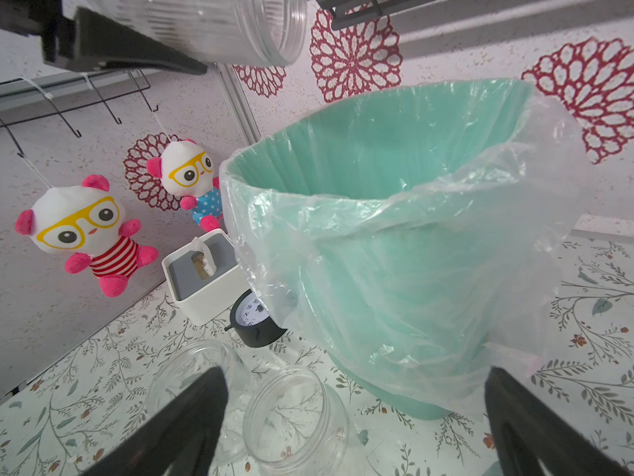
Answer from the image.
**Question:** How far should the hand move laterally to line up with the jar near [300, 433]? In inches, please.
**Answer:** From here, 2.5 in left.

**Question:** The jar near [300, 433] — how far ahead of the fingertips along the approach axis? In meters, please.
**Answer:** Roughly 0.109 m.

